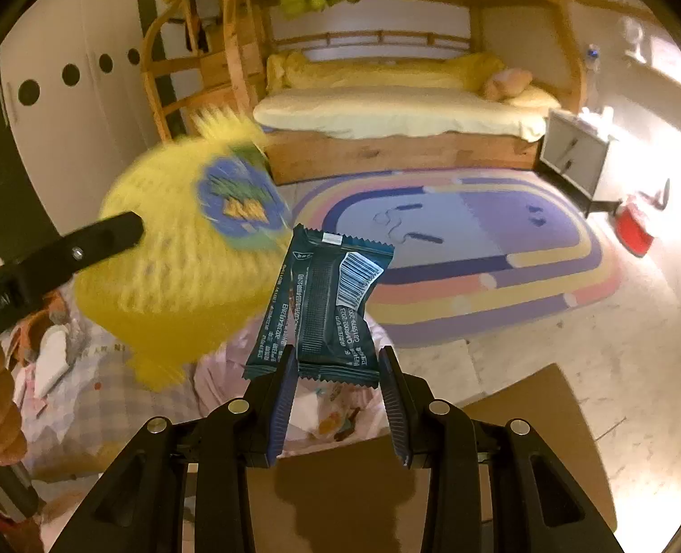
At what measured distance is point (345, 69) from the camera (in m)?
1.69

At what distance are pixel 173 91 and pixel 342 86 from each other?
167.6 centimetres

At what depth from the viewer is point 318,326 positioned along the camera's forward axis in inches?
4.45

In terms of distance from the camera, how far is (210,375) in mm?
337

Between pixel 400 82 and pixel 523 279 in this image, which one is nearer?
pixel 523 279

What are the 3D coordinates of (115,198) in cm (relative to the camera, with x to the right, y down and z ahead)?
(-11.3, -4.1, 10.2)

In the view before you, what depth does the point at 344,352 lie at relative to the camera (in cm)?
11.2

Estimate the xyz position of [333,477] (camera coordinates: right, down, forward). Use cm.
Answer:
(-0.6, 20.2, 22.6)

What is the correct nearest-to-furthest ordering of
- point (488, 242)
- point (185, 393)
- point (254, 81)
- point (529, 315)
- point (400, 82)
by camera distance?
point (185, 393) → point (529, 315) → point (488, 242) → point (254, 81) → point (400, 82)

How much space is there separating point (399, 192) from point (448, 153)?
1.250 ft

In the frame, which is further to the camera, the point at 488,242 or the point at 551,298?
the point at 488,242

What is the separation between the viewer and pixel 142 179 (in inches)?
4.47

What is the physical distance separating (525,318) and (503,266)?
0.671 feet

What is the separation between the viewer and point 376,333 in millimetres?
355

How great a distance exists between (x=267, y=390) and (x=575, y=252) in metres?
1.19

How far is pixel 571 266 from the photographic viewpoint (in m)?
0.75

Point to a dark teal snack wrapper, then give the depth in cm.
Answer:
[330, 304], 11.7 cm

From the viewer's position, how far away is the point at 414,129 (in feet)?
3.63
